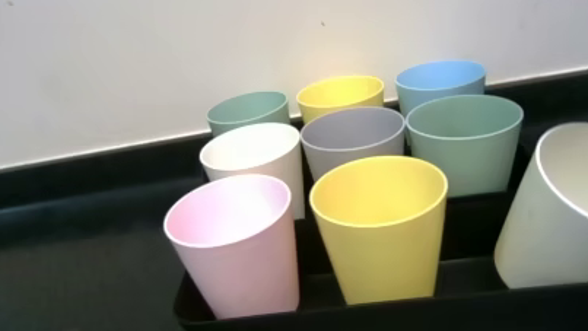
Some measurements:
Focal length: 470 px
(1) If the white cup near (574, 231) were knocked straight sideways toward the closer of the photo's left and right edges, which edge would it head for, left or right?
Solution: right
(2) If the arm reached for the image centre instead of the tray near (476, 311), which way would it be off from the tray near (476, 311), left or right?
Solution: left
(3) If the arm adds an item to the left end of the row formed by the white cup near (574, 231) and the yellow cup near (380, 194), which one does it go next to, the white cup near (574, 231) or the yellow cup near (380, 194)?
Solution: the yellow cup
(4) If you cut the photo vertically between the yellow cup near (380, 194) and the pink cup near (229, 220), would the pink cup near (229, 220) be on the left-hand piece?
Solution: yes
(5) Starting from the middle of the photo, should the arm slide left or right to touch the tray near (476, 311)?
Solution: right
